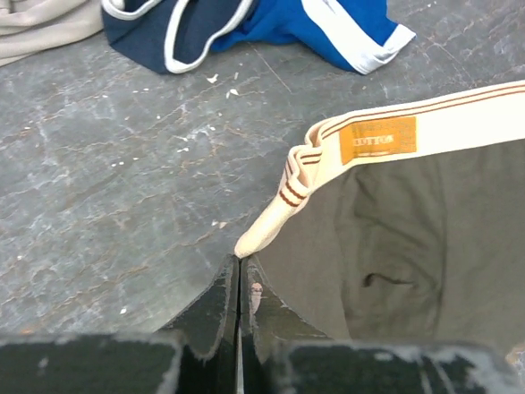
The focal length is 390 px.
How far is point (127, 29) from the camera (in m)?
0.370
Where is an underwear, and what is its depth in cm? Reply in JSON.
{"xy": [346, 29], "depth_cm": 34.2}
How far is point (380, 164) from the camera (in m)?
0.251
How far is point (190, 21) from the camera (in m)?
0.361
